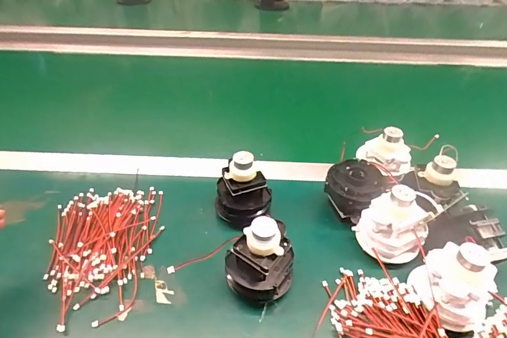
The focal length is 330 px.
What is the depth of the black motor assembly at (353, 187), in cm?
42.1
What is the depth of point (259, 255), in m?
0.302
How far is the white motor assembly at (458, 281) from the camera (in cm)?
31.0
